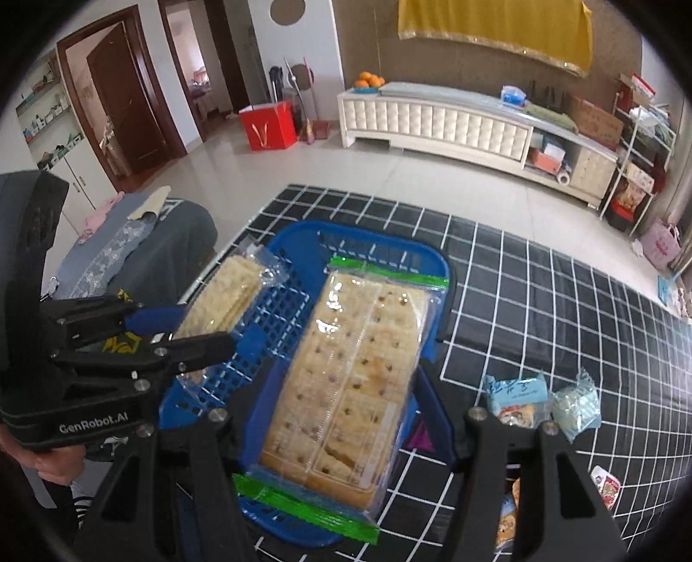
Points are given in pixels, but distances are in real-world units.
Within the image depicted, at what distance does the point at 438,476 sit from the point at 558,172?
1.630m

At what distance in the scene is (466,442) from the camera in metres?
0.064

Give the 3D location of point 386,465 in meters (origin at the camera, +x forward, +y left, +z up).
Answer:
(0.084, -0.015, -0.065)

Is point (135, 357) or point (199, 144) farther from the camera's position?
point (199, 144)

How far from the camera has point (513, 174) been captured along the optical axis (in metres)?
1.244

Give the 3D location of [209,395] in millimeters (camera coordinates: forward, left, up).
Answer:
(208, 127, -94)

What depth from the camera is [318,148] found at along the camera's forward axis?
5.319ft

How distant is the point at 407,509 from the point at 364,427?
0.208m

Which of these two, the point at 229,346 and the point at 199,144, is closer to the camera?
the point at 229,346

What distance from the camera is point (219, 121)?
9.274 feet

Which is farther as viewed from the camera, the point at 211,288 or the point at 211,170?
the point at 211,170

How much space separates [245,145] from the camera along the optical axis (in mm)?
1904

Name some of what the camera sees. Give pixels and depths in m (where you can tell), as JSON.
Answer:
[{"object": "clear pack", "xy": [225, 298]}, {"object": "blue plastic basket", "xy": [299, 241], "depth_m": 0.275}]

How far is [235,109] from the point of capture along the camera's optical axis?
8.830 feet

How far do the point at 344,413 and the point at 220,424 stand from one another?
0.049 meters

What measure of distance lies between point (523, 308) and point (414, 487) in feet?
0.896

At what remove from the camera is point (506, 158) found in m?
1.153

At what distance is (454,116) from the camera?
3.640ft
